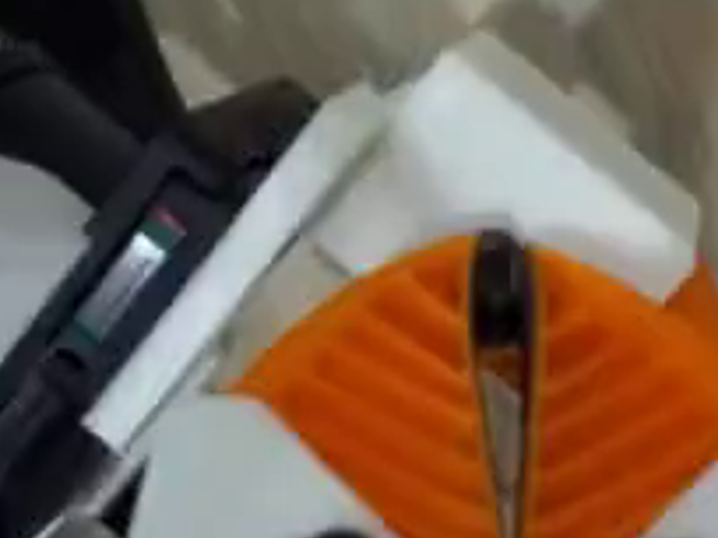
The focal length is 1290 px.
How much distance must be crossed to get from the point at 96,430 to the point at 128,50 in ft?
0.709

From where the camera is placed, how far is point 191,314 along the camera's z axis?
0.689 feet

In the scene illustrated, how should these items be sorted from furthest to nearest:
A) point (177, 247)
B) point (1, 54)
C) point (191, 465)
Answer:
1. point (1, 54)
2. point (177, 247)
3. point (191, 465)

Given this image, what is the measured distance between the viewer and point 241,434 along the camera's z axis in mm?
160

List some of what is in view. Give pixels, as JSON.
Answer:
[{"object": "thin dark screw", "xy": [498, 304]}]

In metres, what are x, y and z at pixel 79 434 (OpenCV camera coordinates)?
(-0.047, 0.028, 0.225)

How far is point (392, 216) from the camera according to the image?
20.9 centimetres

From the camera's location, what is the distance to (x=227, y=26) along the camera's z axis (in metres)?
0.408

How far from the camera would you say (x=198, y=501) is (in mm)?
150

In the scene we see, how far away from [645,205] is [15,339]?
0.336ft

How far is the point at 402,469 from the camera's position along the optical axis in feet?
0.520

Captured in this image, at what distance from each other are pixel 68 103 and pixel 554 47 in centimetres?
17.7

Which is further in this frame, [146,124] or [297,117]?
[146,124]

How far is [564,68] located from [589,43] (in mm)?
11

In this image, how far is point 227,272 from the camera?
20.7cm

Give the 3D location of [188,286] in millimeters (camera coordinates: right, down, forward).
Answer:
(-27, 3, 209)

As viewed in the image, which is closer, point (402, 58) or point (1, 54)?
point (1, 54)

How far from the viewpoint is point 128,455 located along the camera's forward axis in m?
0.232
